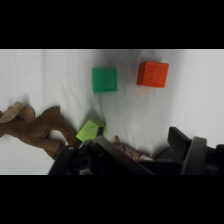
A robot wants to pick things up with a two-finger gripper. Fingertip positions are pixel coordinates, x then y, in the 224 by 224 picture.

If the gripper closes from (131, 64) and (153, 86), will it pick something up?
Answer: No

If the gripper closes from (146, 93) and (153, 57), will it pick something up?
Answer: Yes

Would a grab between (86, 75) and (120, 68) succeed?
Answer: Yes

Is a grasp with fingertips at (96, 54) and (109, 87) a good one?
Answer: No

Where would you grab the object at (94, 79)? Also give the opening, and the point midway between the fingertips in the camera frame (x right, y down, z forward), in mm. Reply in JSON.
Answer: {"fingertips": [[89, 81], [120, 80]], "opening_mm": 77, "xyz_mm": [-19, -81, 301]}

